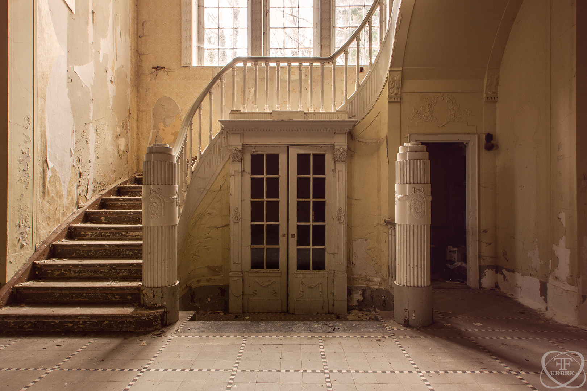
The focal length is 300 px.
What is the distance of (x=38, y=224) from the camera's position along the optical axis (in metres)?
3.58

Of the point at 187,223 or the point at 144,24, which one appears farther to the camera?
the point at 144,24

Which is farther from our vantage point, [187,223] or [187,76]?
[187,76]

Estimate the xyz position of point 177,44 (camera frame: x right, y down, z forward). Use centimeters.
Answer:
(-245, -319, 633)

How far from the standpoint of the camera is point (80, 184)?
439 centimetres

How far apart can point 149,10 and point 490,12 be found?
20.6 feet

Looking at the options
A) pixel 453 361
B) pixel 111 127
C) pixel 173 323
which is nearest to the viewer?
pixel 453 361

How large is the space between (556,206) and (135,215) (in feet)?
17.2

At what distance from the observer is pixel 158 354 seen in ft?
8.28

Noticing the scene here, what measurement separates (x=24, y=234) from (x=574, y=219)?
19.5 ft

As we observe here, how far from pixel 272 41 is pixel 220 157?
364 cm

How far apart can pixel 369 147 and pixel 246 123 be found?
1.82 meters

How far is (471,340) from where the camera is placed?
2.77 meters

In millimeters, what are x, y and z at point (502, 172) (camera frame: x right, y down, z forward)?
(2902, -325, 4160)

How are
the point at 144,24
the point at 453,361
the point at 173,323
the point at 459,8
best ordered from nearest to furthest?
the point at 453,361, the point at 173,323, the point at 459,8, the point at 144,24

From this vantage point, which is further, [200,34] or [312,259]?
[200,34]

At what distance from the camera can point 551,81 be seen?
11.0 feet

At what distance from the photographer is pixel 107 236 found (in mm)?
4016

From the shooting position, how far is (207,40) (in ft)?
21.8

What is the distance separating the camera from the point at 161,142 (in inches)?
242

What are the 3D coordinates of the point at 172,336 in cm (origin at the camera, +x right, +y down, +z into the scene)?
(-115, 134, 285)

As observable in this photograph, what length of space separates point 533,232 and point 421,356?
2316 mm

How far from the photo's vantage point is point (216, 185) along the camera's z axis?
4.44m
